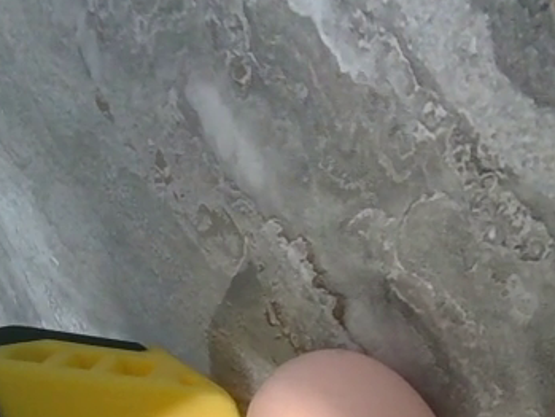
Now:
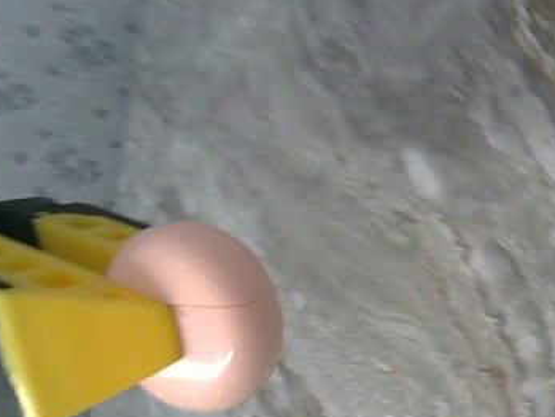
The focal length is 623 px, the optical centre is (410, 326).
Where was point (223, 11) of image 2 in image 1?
out of view
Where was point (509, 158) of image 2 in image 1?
[387, 101]
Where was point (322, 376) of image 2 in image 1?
out of view
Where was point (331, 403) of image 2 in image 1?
out of view
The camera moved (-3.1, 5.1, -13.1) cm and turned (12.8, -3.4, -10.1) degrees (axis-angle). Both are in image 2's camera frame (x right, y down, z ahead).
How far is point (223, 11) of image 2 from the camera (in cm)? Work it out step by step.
In image 1: out of view, so can't triangulate
Depth ~ 43.4 cm
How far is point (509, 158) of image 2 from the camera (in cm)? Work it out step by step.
In image 1: (387, 101)
Lens distortion: small
Corrected for the turn = (387, 101) rotated by (-12.8, 3.4, 10.1) degrees = (450, 251)
Parallax in y = 251 - 158 = 93 px
Pixels from centre = 251 - 326 = -75 px
Depth = (focal length * move down - pixels from centre * move ahead) / parallax = (623 * 5.1 - (-75) * (-13.1)) / 93 = (3177.3 - 982.5) / 93 = 2194.8 / 93 = 23.6 cm
